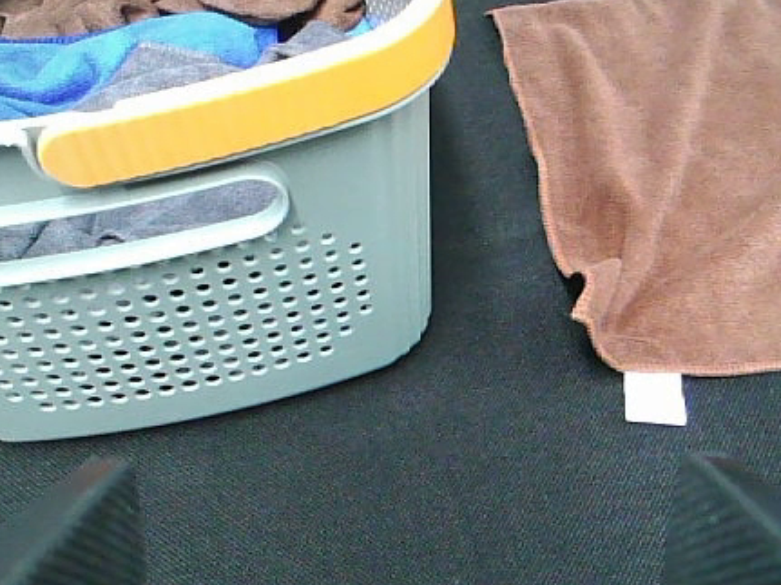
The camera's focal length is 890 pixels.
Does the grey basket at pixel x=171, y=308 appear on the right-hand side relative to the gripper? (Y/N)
N
